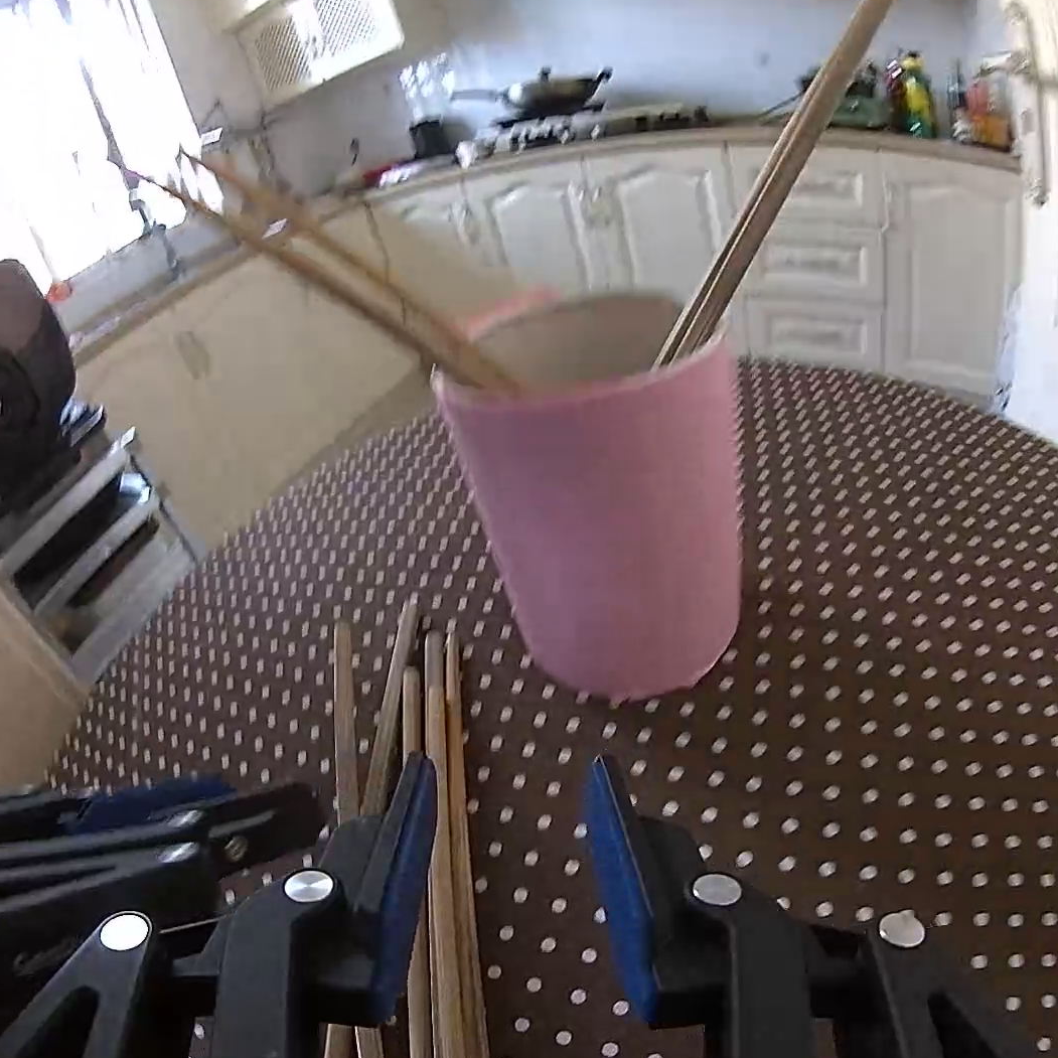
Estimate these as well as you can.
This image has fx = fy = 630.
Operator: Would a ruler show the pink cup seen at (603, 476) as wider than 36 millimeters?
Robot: Yep
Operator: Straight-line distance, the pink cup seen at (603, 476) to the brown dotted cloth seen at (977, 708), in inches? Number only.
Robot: 5.6
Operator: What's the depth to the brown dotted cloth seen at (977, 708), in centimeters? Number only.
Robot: 15.5
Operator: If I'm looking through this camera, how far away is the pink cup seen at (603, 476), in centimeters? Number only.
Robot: 14.0
